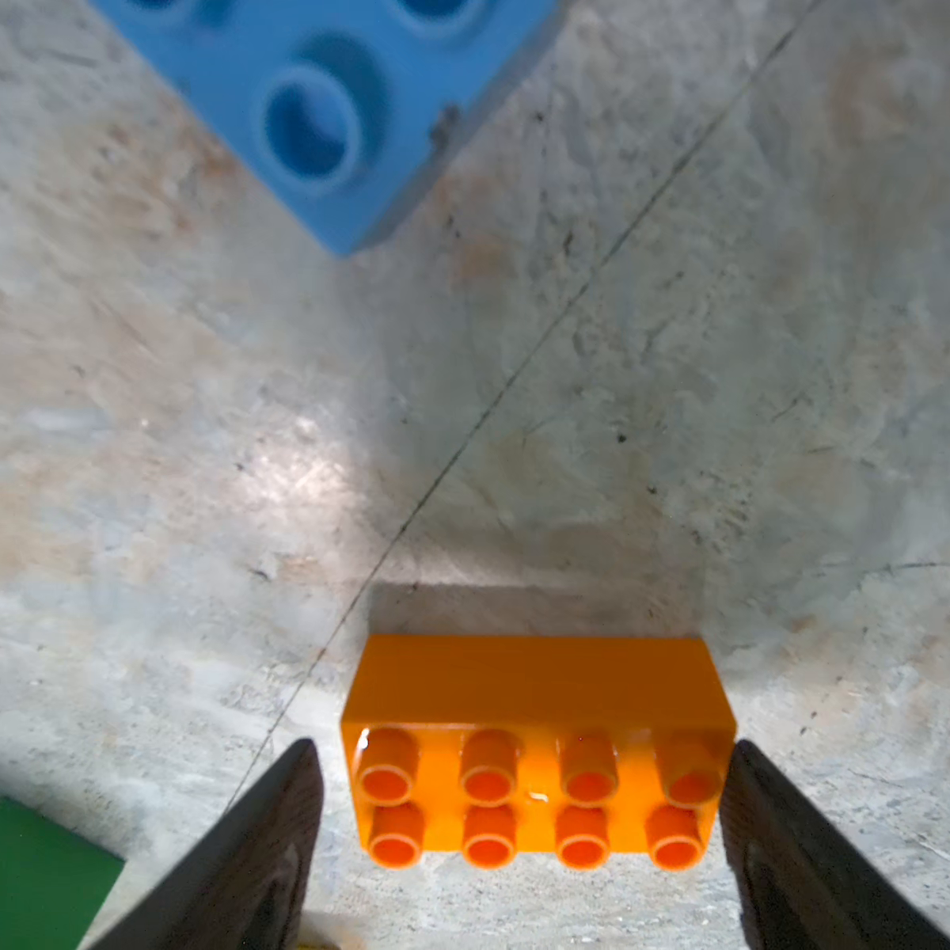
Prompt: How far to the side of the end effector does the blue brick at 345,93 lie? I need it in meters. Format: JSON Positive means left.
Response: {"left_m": 0.015}

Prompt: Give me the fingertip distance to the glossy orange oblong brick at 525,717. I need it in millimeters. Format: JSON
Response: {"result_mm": 17}

